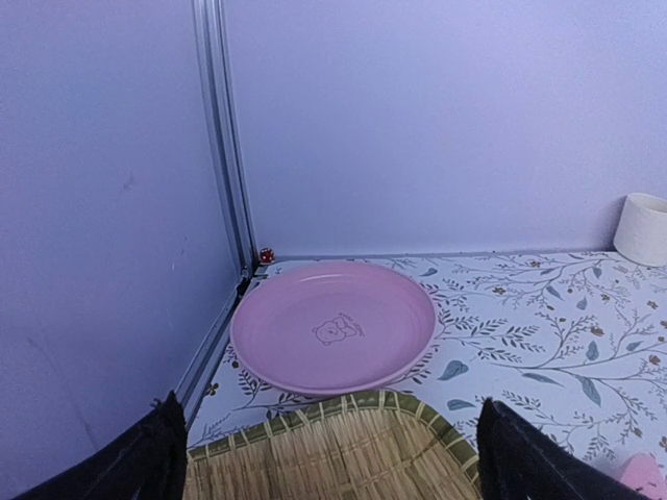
In this camera frame, the fingers aim at the woven basket at column 383, row 445 once they move down.
The distance from the camera to the woven basket at column 383, row 445 is 21.3 cm.
Straight-line range from the fingertips to the pink plate at column 331, row 328: 25.9 cm.
Compared with the jaws, the woven basket at column 383, row 445 is off to the right.
